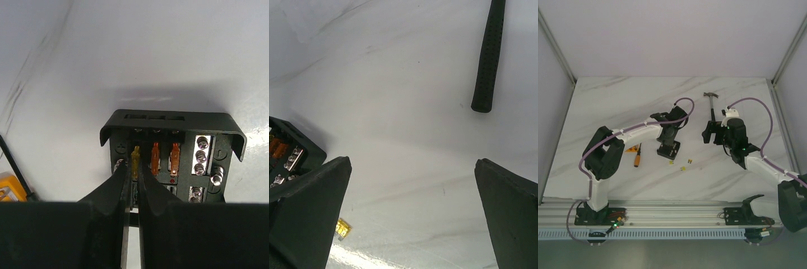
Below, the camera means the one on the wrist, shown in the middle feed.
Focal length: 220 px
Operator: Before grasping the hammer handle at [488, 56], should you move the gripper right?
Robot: yep
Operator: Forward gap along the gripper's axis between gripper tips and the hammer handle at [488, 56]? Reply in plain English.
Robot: About 0.129 m, forward only.
